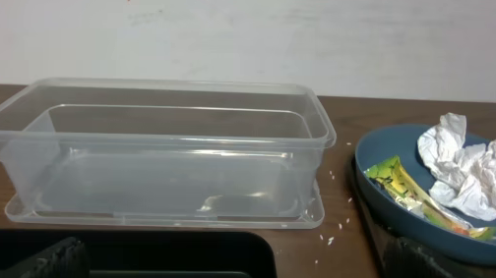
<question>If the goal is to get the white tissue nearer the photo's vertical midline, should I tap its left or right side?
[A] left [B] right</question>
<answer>[B] right</answer>
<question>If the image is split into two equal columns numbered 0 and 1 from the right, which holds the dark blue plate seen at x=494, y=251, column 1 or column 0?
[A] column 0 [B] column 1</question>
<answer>[A] column 0</answer>
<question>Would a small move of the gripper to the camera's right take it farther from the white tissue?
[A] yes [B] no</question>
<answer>[B] no</answer>
